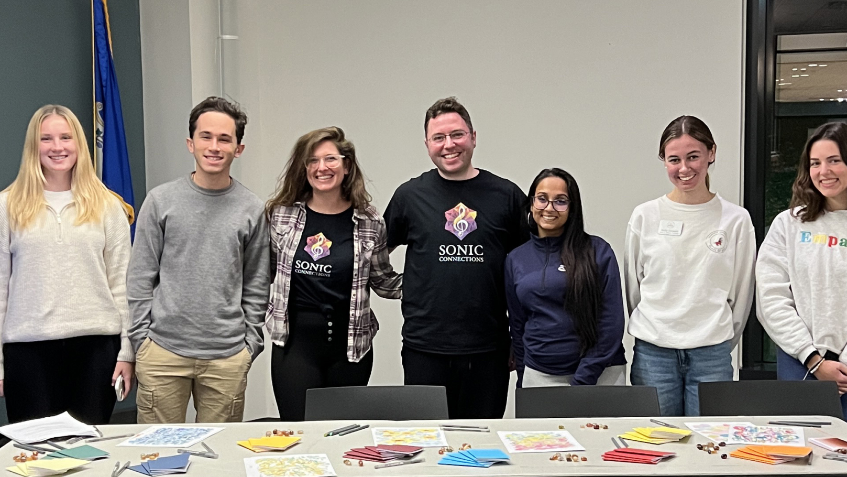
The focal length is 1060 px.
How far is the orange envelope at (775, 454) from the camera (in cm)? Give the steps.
Endpoints: (729, 453), (811, 455)
True size ≈ 20.6 cm
Size in pixels = √((811 − 729)² + (455 − 453)²) = 82 px
Depth = focal length × true size ÷ size in pixels = 1060 × 20.6 ÷ 82 = 266.3 cm
